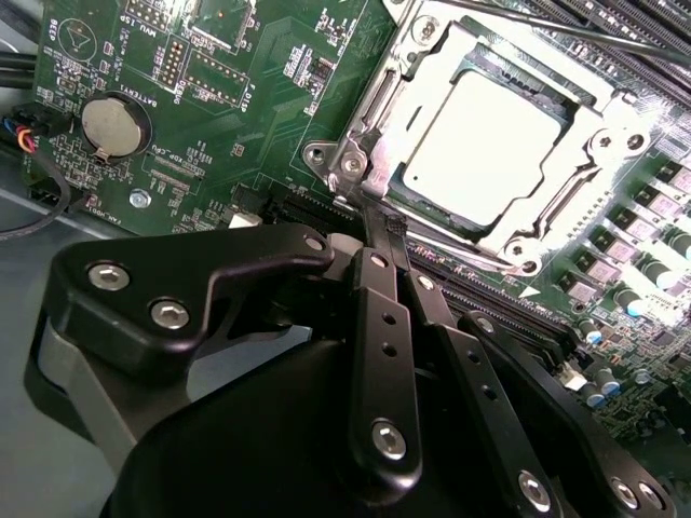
### Tell me the distance from the camera to the thin metal lever rod located at column 561, row 32.
(A) 3 in
(B) 5 in
B

### Pixel column 578, row 348 and the coin battery located at column 114, row 126: which is further from the camera?
(A) pixel column 578, row 348
(B) the coin battery located at column 114, row 126
A

### Say whether pixel column 404, row 410 is located less than 3.8 in from the camera that shot this.
(A) Yes
(B) No
A

### whether the cpu cover located at column 605, row 162 is farther from the viewer than pixel column 502, row 371
(A) Yes
(B) No
A

### Which object, pixel column 280, row 447 or pixel column 326, row 183, has more distance to the camera?
(A) pixel column 326, row 183
(B) pixel column 280, row 447
A

### From this vantage point, how far off is pixel column 555, row 326?
(A) 21 in
(B) 4 in
(C) 7 in
(D) 12 in
C

### So how far away from us is pixel column 328, row 157 in this picture?
(A) 11 in
(B) 3 in
(C) 6 in
C

